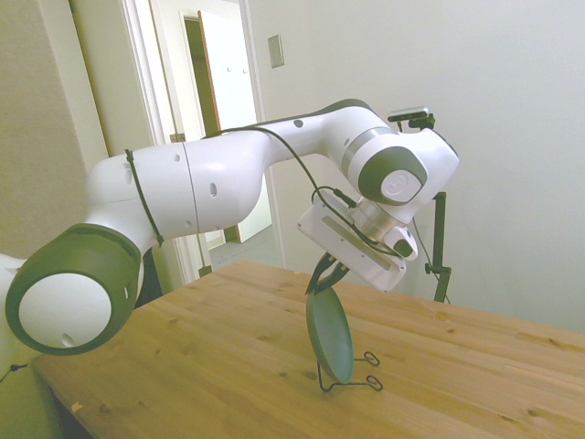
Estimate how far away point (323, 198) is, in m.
0.592
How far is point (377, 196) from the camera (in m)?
0.477
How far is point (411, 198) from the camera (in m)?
0.500
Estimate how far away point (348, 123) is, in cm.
50.3
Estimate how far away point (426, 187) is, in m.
0.520
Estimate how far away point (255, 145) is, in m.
0.430
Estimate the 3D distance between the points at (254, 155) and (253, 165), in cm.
1.5
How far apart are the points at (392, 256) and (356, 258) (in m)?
0.061
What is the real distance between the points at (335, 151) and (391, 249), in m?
0.186
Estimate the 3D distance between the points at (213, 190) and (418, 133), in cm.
29.8
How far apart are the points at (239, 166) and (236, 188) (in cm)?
2.4
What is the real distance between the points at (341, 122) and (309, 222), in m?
0.177
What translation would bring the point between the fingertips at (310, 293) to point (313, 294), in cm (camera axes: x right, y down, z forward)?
0.6, 0.1, -1.3
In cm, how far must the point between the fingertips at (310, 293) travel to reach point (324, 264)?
7.3
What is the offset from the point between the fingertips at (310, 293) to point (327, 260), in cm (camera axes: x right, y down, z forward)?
2.8, -6.6, -4.2
